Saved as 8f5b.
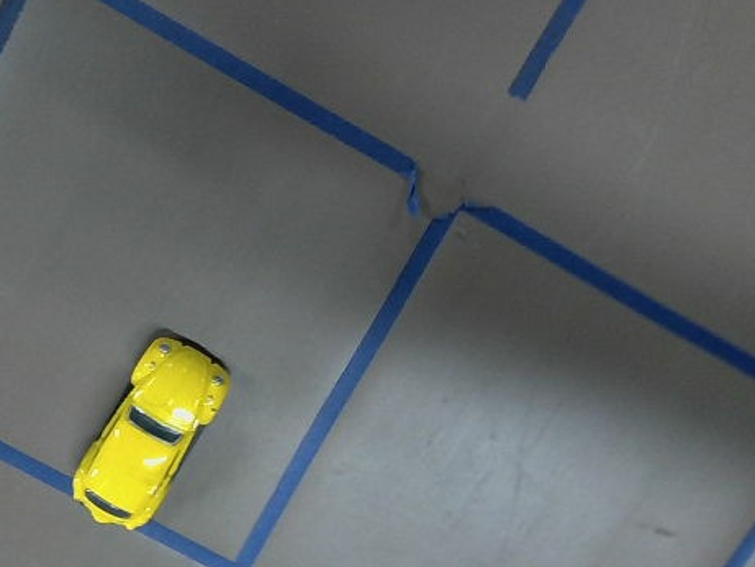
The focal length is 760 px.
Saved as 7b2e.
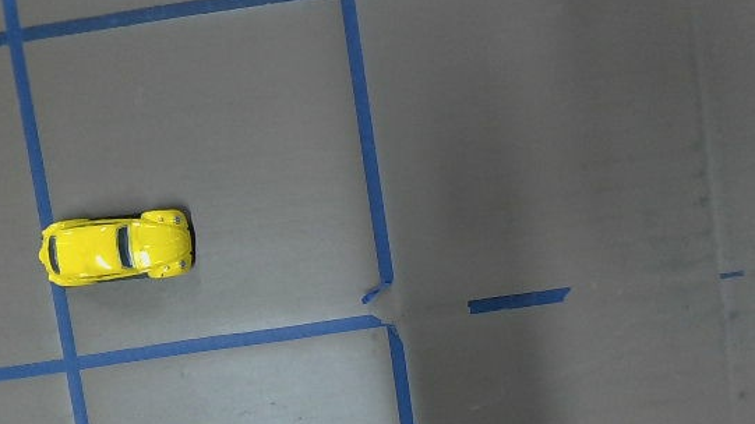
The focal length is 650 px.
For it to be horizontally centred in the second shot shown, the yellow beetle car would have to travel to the right.
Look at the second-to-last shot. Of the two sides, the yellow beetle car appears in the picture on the left.
